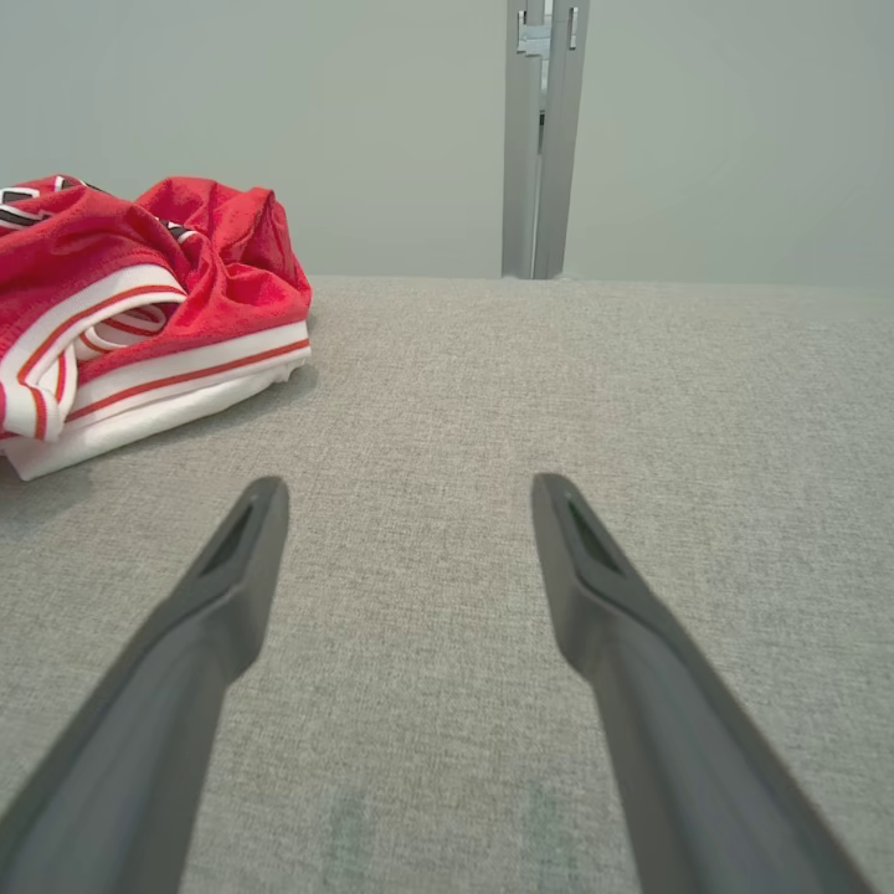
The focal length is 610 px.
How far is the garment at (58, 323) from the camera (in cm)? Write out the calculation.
True size ≈ 11.7 cm
Endpoints: (4, 189), (109, 449)
Apparent size = √((109 − 4)² + (449 − 189)²) = 280 px
Distance from the camera = focal length × true size / apparent size = 610 × 11.7 / 280 = 25.5 cm
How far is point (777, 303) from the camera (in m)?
0.35
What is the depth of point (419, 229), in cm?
72.1
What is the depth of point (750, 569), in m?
0.20
